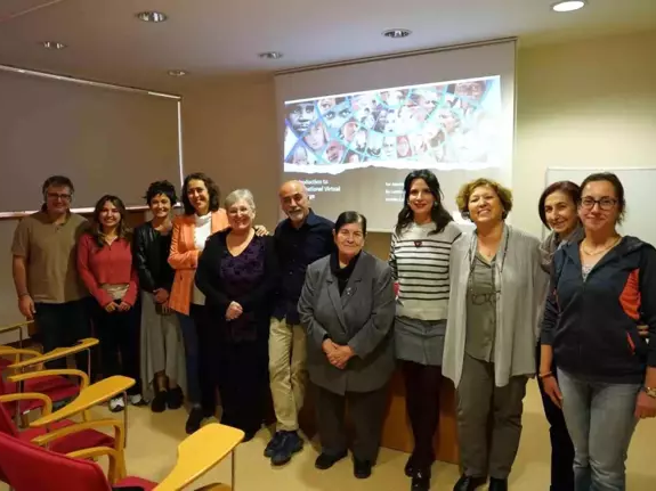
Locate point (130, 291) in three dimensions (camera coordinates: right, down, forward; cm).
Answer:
(-128, 30, 341)

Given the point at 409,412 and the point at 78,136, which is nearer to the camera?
the point at 409,412

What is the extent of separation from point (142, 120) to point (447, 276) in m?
4.31

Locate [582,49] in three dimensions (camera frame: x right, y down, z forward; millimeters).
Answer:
(1864, -1438, 3920)

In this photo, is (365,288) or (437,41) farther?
(437,41)

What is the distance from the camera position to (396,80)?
4.35 metres

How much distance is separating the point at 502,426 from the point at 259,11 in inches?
103

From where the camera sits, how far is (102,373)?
3640mm

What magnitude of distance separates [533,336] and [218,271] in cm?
165

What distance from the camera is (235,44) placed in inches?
154

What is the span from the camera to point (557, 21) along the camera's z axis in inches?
133

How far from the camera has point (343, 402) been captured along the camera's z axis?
2.79m

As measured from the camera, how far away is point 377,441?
271 cm

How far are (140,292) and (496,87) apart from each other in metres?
2.93

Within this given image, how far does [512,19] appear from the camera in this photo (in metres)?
3.36

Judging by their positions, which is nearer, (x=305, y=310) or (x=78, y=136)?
(x=305, y=310)

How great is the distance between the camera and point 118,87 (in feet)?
17.4

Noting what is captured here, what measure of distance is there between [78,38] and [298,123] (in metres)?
1.98

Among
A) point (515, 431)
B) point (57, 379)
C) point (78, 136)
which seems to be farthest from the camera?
point (78, 136)

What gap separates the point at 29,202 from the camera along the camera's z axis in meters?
4.66

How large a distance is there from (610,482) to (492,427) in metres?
0.61

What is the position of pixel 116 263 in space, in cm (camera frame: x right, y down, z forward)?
(-135, 12, 336)

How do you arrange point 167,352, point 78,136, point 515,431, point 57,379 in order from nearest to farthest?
point 515,431 < point 57,379 < point 167,352 < point 78,136
